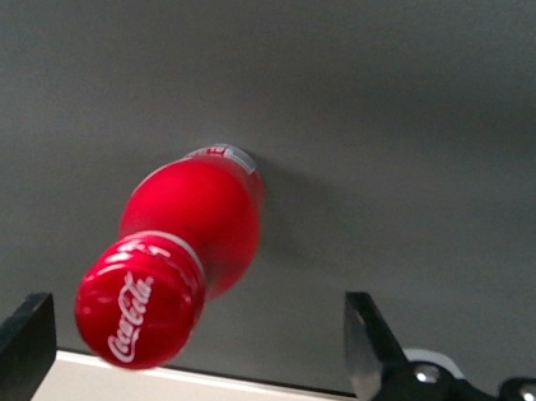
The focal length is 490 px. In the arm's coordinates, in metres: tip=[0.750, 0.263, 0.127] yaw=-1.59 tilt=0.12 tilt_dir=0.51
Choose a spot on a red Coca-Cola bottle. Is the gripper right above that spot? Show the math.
Red Coca-Cola bottle: pixel (194, 247)
Going straight down, the gripper lands at: (194, 301)
Gap right in the image ≈ 0.005 m
Gap up in the image ≈ 0.024 m
Image right, in the arm's axes = (cos(yaw), sin(yaw)) = (cos(-1.59), sin(-1.59)) = (-0.019, -1.000)
Image up, in the arm's axes = (-sin(yaw), cos(yaw)) = (1.000, -0.019)
Move = gap right × image right + gap up × image up = 0.005 × (-0.019, -1.000) + 0.024 × (1.000, -0.019) = (0.024, -0.005) m
Target = tip + move = (0.750, 0.263) + (0.024, -0.005) = (0.774, 0.258) m
Length of the move = √(0.024² + (-0.005)²) = 0.025 m
Lined up (within 0.02 m)? 0.025 ≥ 0.02, so no
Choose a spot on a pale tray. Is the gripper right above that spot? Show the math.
Pale tray: pixel (194, 400)
Going straight down, the gripper lands at: (194, 301)
Gap right in the image ≈ -0.020 m
Gap up in the image ≈ -0.112 m
Image right, in the arm's axes = (cos(yaw), sin(yaw)) = (cos(-1.59), sin(-1.59)) = (-0.019, -1.000)
Image up, in the arm's axes = (-sin(yaw), cos(yaw)) = (1.000, -0.019)
Move = gap right × image right + gap up × image up = -0.020 × (-0.019, -1.000) + (-0.112) × (1.000, -0.019) = (-0.112, 0.022) m
Target = tip + move = (0.750, 0.263) + (-0.112, 0.022) = (0.638, 0.285) m
Length of the move = √((-0.112)² + 0.022²) = 0.114 m
Lined up (within 0.02 m)? 0.114 ≥ 0.02, so no
